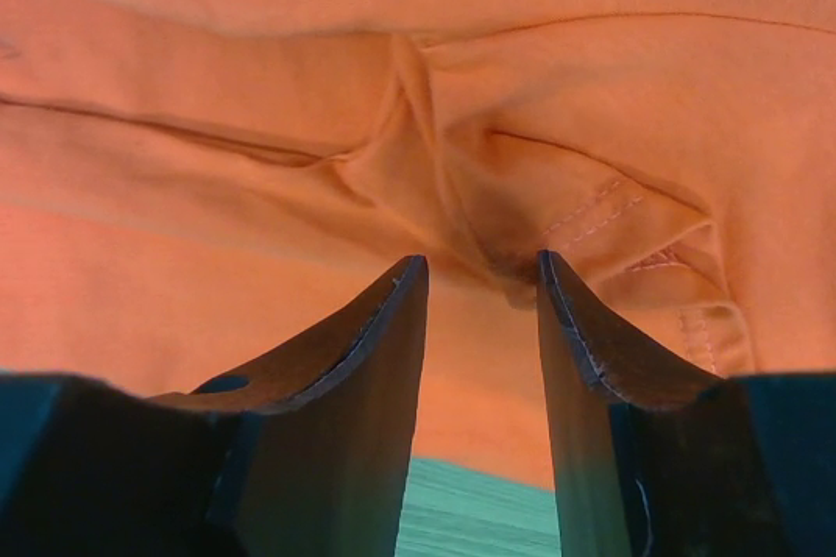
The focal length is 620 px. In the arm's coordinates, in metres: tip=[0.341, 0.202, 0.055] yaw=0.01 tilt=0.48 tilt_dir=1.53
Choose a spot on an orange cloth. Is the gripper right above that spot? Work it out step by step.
Orange cloth: pixel (680, 50)
Where the gripper would land: (481, 232)
Offset right in the picture ≈ 0.050 m
Offset up in the picture ≈ 0.047 m
Picture right, in the arm's axes = (cos(yaw), sin(yaw)) = (cos(0.01), sin(0.01)) = (1.000, 0.010)
Picture up, in the arm's axes = (-sin(yaw), cos(yaw)) = (-0.010, 1.000)
Move = offset right × picture right + offset up × picture up = 0.050 × (1.000, 0.010) + 0.047 × (-0.010, 1.000) = (0.050, 0.048) m
New position = tip + move = (0.341, 0.202) + (0.050, 0.048) = (0.391, 0.250) m
Length of the move = √(0.050² + 0.048²) = 0.069 m
Lined up (within 0.02 m)? 0.069 ≥ 0.02, so no
